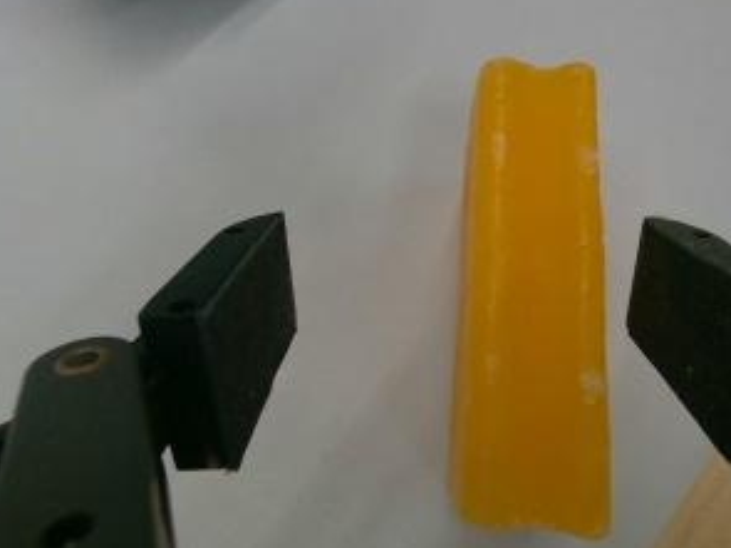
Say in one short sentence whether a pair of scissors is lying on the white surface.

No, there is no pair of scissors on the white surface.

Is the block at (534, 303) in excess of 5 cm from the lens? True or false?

True

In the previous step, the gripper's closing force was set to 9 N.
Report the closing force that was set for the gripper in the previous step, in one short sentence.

The closing force was set to 9 N.

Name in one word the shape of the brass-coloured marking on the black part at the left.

Ring

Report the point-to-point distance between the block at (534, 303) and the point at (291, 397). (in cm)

9.1

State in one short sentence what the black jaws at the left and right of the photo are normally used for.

They are used for gripping and holding objects.

